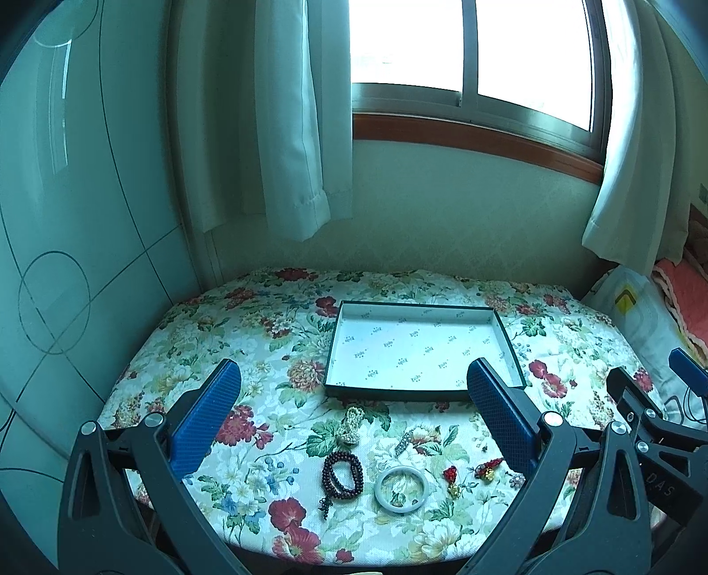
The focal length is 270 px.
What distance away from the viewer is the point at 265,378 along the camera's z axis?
0.43 metres

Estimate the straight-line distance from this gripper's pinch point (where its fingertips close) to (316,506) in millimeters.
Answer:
276

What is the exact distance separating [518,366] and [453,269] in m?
0.44

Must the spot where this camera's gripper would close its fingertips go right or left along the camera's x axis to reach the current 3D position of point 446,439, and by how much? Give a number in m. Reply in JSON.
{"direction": "right", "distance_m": 0.136}

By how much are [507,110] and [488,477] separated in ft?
2.98

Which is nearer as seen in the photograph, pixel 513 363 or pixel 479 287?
pixel 513 363

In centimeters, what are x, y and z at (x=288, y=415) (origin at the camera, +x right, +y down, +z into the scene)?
(-9.9, 19.8, 37.3)

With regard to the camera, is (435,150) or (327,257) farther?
(327,257)

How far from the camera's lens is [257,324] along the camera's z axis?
0.54 m

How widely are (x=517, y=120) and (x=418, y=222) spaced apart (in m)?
0.48

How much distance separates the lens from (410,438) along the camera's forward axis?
1.122 ft

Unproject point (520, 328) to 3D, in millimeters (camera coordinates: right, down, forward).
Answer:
(373, 96, 525)

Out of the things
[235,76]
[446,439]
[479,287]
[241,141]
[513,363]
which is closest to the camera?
[446,439]

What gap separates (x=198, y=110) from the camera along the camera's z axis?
45.3 centimetres

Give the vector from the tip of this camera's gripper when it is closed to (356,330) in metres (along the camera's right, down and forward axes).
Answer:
(0.006, 0.053, 0.403)

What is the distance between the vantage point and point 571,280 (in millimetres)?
769

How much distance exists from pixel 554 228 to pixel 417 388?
2.279 feet

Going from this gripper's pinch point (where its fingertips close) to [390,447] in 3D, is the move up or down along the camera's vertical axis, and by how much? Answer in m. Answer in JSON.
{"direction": "down", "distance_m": 0.192}

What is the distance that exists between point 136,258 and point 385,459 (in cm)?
68.9

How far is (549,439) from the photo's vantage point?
0.06 metres

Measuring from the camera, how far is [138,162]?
18.45 inches

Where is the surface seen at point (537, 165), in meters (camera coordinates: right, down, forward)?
(0.526, -0.343, 0.594)

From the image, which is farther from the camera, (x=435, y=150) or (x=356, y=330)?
(x=435, y=150)

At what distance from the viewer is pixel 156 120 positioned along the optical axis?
1.589 ft

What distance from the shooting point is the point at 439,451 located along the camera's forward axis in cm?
31.9

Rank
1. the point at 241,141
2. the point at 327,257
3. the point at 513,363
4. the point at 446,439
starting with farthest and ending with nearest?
the point at 327,257, the point at 241,141, the point at 513,363, the point at 446,439

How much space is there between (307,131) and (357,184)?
0.24 m
